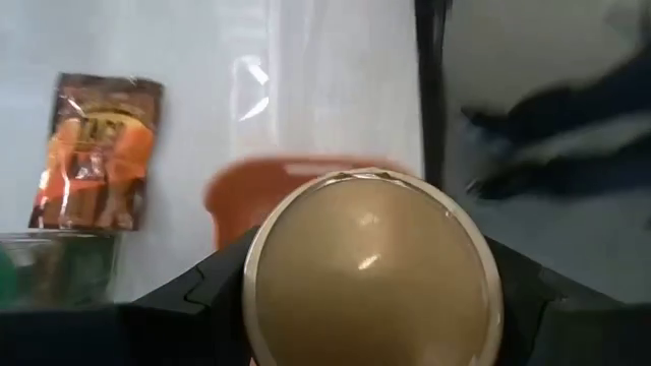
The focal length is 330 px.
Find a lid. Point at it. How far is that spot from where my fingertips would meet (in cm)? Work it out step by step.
Where the fingertips would meet: pixel (358, 243), depth ≈ 11.0 cm
Lid: pixel (373, 293), depth ≈ 7.4 cm
Forward = object depth - fingertip depth = 7.4 - 11.0 = -3.6 cm
Right of the fingertips ≈ 0.0 cm
Down from the fingertips ≈ 0.5 cm
Total distance = √(forward² + right² + down²) = √((-3.6)² + 0.0² + 0.5²) = 3.6 cm
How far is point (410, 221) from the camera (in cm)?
8.0
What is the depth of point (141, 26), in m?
0.28
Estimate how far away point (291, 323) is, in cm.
7.2
